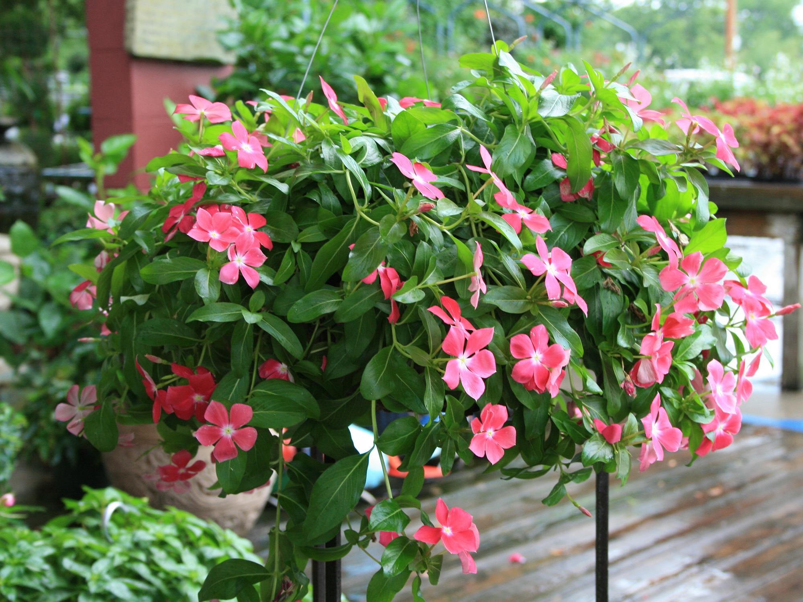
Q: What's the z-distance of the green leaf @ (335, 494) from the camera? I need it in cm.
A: ~81.1 cm
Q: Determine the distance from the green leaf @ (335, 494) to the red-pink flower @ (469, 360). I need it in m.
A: ~0.138 m
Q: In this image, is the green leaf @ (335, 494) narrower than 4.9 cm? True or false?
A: true
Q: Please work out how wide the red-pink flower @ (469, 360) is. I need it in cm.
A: ~4.3 cm
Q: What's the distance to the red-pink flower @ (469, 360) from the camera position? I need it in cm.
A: ~79.6 cm
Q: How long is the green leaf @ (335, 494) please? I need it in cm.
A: ~7.5 cm
